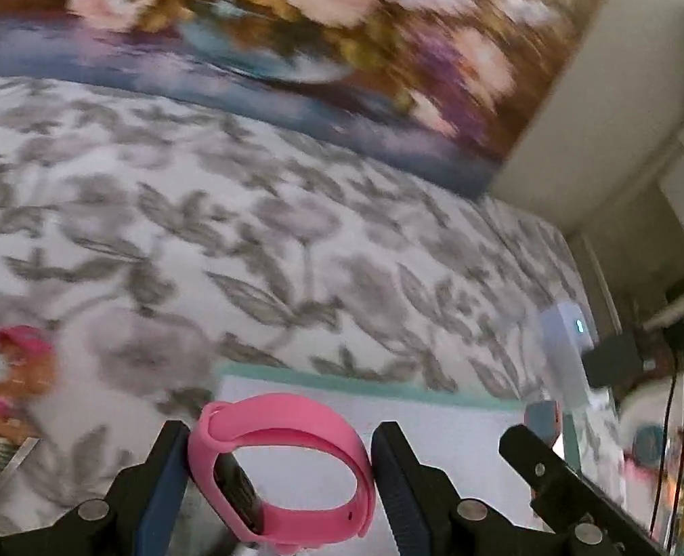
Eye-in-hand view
which nearer point (x=562, y=328) or point (x=196, y=258): Point (x=196, y=258)
range point (x=221, y=463) to point (x=271, y=87): 14.1 inches
dist point (x=562, y=328) to point (x=196, y=258): 13.8 inches
point (x=71, y=544) distance from point (x=18, y=244): 9.8 inches
point (x=334, y=390) observed depth: 9.4 inches
point (x=271, y=87) camera depth: 14.6 inches
